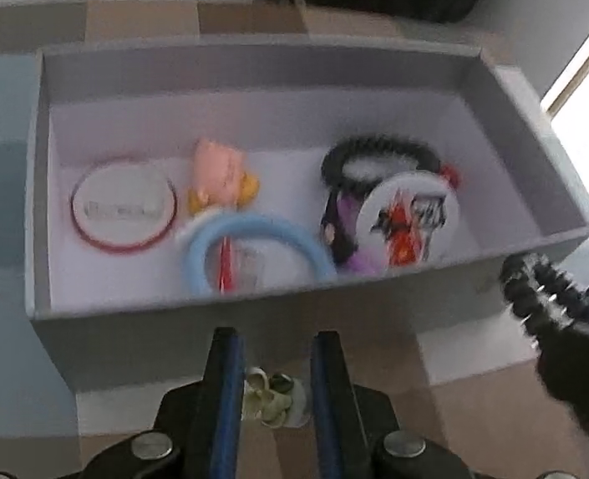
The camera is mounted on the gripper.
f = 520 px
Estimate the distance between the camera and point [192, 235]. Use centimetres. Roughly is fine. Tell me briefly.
The depth of point [192, 235] is 18 cm.
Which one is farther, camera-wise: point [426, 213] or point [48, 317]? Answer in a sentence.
Ranking point [426, 213] and point [48, 317] by depth, the farther comes out as point [426, 213].
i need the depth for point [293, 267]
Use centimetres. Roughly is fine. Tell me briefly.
From the lens, point [293, 267] is about 20 cm away.
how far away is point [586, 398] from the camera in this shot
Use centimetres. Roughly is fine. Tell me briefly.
The z-distance from the camera to point [586, 398] is 10 cm.
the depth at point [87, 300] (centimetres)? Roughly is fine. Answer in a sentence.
The distance from the camera to point [87, 300] comes out to 17 cm.
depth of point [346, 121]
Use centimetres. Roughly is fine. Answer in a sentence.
From the viewpoint of this photo, point [346, 121] is 22 cm away.
